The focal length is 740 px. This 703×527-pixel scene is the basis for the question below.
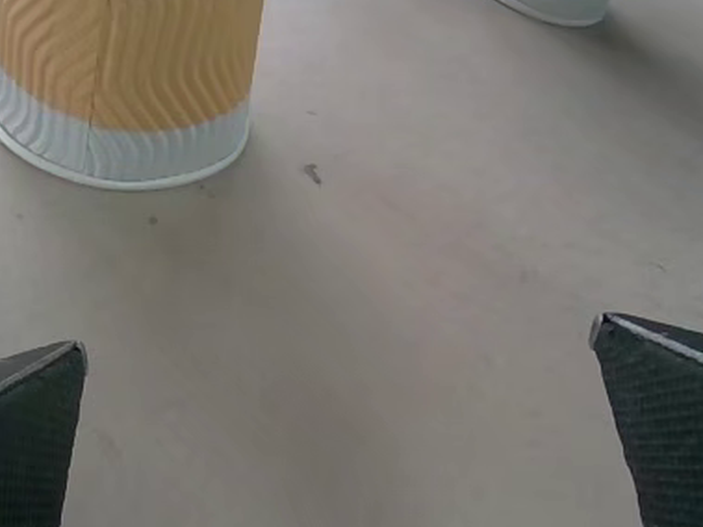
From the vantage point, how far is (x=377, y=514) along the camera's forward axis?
13.6 centimetres

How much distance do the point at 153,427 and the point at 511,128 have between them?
17.0cm

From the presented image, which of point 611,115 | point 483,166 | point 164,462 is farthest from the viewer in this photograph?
point 611,115

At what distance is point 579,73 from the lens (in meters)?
0.302

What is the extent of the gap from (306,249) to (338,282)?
12mm

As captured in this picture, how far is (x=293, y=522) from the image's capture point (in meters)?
0.129

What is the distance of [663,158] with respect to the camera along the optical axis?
0.274 metres

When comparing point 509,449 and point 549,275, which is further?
point 549,275

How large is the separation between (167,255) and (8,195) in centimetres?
3.9

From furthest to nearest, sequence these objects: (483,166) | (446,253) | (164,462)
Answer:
(483,166) > (446,253) > (164,462)

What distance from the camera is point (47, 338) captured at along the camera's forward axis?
138 millimetres

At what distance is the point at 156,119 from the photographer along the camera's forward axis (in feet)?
0.572

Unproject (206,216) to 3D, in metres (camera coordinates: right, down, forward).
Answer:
(-0.036, -0.012, 0.179)

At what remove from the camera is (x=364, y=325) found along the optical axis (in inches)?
6.70

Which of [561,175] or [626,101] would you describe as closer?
[561,175]

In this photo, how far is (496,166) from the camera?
0.236m

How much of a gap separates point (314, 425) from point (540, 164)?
0.449 feet

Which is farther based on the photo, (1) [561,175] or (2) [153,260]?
(1) [561,175]

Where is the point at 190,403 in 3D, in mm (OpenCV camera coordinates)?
(-31, 27, 139)

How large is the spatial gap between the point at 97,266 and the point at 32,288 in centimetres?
1.5

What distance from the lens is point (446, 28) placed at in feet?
0.962

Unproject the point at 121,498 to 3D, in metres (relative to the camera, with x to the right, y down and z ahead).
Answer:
(-0.040, 0.041, 0.121)

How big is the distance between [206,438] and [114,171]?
0.077m
